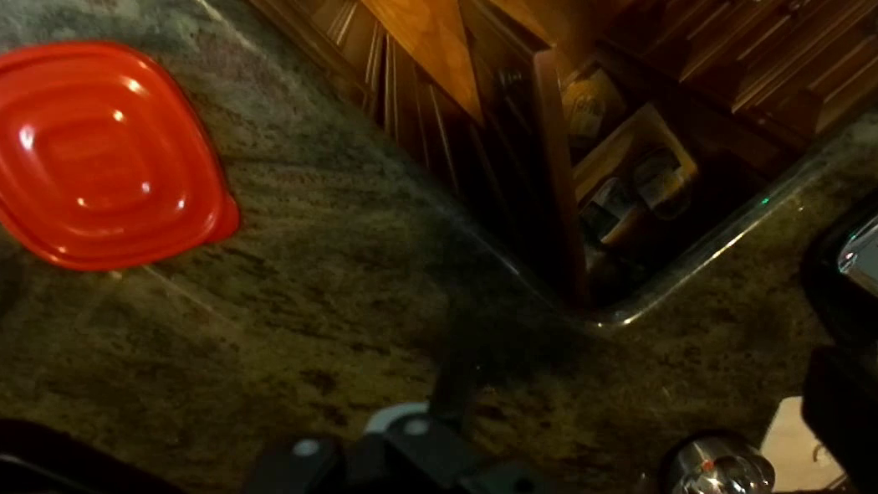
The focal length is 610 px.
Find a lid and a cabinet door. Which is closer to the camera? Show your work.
Lid: pixel (99, 155), depth ~ 43.8 cm
Cabinet door: pixel (558, 167), depth ~ 55.7 cm
Depths: 43.8 < 55.7
Answer: lid
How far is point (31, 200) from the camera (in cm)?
44.4
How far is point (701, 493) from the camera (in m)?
0.693
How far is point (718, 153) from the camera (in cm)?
79.5
